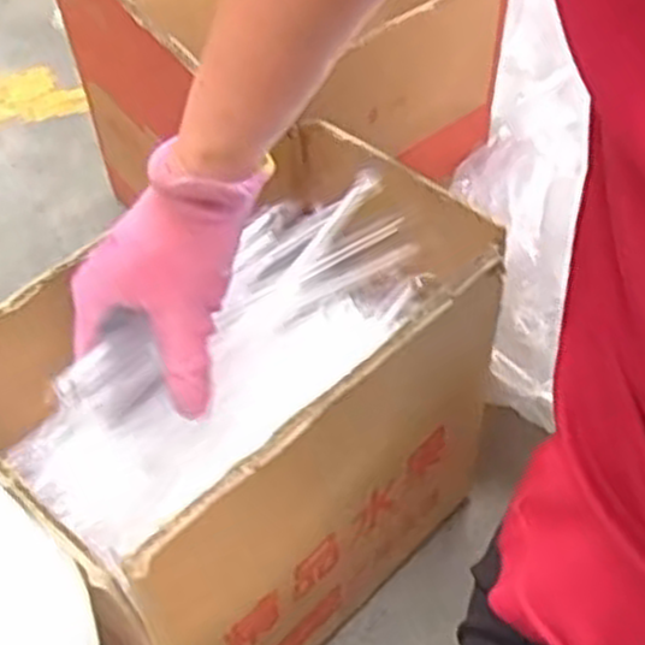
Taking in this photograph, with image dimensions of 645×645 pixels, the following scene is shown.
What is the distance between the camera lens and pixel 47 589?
17.21 inches

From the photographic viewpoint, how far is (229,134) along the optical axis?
43.5 cm

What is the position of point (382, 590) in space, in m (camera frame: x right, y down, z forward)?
(0.043, 0.194, 0.681)

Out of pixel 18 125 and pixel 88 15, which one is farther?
pixel 18 125

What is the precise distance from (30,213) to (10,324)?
472 millimetres

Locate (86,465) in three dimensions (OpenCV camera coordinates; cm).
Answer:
(-12.8, 7.7, 51.2)

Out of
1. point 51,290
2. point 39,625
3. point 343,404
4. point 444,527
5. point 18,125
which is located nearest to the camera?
point 39,625

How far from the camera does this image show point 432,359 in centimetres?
53.0

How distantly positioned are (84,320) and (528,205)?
34.1 centimetres

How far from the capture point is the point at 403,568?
2.275ft

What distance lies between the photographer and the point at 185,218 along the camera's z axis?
1.476 ft

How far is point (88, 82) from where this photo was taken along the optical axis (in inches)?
32.39

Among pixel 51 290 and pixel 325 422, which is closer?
pixel 325 422

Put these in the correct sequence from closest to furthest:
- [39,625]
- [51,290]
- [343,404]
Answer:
[39,625]
[343,404]
[51,290]

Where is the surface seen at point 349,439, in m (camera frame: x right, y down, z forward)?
(0.014, 0.061, 0.496)

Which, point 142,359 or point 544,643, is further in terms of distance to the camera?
point 142,359

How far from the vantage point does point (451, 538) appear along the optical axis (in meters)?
0.712

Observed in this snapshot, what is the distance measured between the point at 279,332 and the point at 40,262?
0.487 m

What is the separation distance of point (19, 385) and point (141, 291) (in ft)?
0.378

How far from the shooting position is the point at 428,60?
0.669 metres

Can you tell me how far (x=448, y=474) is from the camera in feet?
2.166

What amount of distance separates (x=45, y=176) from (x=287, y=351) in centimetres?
53.9

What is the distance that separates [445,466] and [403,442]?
8.9cm
